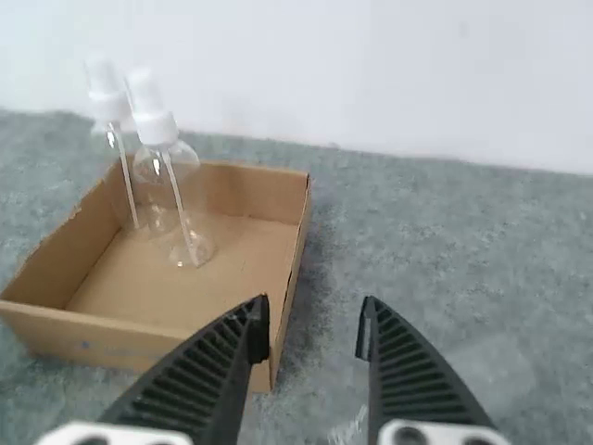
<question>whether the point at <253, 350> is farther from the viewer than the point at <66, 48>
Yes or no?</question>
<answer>no</answer>
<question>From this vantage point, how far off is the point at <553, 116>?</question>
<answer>20.2 in</answer>
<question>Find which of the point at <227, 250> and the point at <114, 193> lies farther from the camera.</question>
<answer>the point at <227, 250></answer>
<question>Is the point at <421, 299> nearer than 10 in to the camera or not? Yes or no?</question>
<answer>no</answer>
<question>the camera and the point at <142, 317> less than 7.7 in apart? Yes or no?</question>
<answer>no</answer>
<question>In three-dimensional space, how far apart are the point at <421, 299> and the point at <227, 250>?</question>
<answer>7.9 in</answer>
